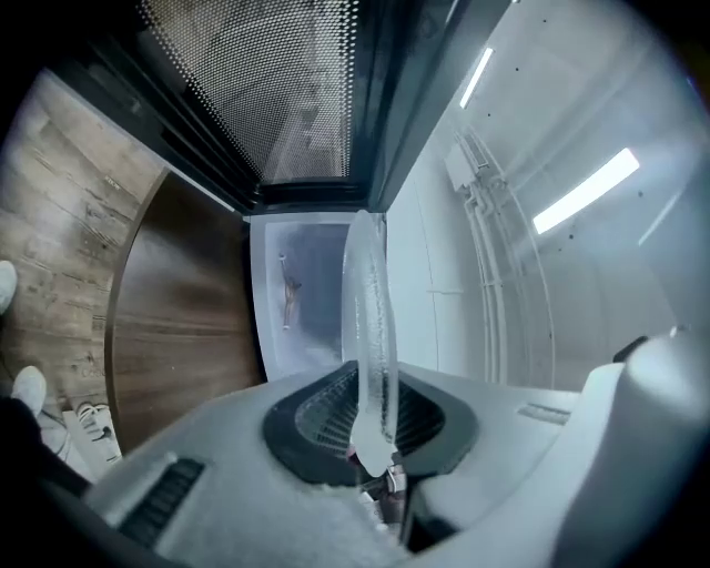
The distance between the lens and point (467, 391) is 2.4 inches.
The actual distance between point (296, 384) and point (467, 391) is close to 3.3 inches.
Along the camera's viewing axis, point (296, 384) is 3.1 inches out.
